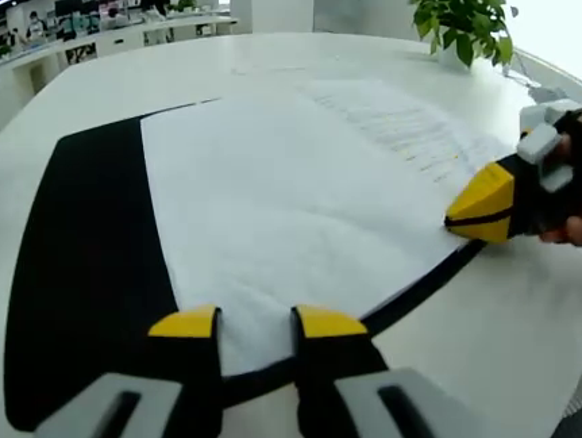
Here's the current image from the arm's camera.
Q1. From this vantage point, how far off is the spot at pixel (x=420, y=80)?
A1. 49.5 cm.

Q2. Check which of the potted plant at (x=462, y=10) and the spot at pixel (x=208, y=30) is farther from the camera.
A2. The spot at pixel (x=208, y=30).

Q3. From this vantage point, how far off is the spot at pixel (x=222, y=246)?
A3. 15.6 cm.

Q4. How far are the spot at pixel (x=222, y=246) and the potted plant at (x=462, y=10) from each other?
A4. 93.3 cm.

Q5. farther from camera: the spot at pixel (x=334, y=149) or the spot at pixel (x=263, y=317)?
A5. The spot at pixel (x=334, y=149).

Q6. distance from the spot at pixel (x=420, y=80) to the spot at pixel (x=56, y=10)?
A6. 594.8 cm.

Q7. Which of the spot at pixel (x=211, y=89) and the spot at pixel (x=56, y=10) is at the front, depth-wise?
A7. The spot at pixel (x=211, y=89).

